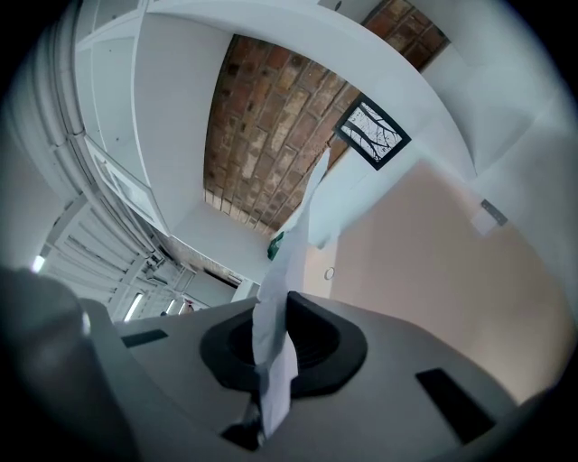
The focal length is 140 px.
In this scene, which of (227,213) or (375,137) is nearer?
(375,137)

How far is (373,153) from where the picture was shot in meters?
0.279

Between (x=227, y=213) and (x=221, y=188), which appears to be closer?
(x=221, y=188)

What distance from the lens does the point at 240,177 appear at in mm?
565

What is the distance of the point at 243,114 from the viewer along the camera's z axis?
0.361 meters

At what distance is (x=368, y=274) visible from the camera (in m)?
0.187

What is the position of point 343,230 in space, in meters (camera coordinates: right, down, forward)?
(0.127, 0.005, 0.311)

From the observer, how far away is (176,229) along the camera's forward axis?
51.6 cm

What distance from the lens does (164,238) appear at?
6.016ft

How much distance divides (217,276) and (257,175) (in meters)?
2.454

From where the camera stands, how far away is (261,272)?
0.625 m

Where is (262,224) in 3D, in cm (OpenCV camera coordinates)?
(-15.8, -2.3, 77.1)

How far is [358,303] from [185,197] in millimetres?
671

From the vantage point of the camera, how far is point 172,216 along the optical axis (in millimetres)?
462

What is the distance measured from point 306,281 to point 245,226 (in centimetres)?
48.6

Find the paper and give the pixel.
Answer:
(275, 343)

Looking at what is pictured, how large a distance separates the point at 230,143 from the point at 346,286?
585mm

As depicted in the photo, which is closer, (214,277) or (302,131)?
(302,131)
